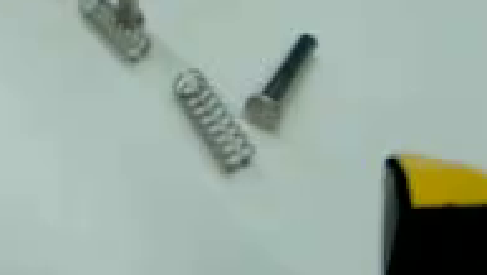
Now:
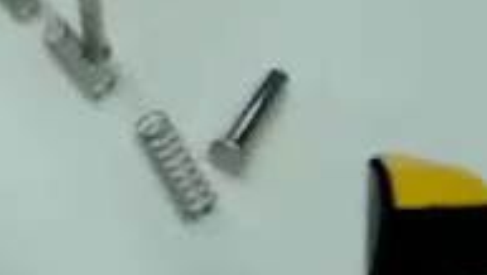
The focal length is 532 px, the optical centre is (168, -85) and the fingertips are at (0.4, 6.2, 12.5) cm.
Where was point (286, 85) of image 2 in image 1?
[315, 50]
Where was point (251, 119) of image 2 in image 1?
[284, 79]
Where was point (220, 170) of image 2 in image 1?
[256, 125]
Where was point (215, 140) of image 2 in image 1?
[251, 96]
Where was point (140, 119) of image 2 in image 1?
[176, 78]
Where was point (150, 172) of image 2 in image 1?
[186, 128]
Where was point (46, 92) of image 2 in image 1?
[81, 57]
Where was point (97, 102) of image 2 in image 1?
[132, 64]
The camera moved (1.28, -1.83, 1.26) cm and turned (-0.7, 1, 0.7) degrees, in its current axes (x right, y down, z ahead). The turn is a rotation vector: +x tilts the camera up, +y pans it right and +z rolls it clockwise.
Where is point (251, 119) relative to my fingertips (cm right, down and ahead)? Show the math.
In image 1: (284, 79)
Lens distortion: too large to triangulate
Depth by eye: about 21.4 cm
Right of the camera: about 3.5 cm
Down from the camera: about 8.7 cm
From the fingertips = (right, down, depth) - fingertips = (3.5, 8.7, 21.4) - (0.4, 6.2, 12.5) = (3.1, 2.5, 8.9) cm
Would closing now pinch that exact spot? no
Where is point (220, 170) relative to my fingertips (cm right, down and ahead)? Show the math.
In image 1: (256, 125)
Lens distortion: too large to triangulate
Depth by eye: about 20.5 cm
Right of the camera: about 2.2 cm
Down from the camera: about 10.7 cm
From the fingertips = (right, down, depth) - fingertips = (2.2, 10.7, 20.5) - (0.4, 6.2, 12.5) = (1.8, 4.5, 8.0) cm
Would closing now pinch that exact spot? no
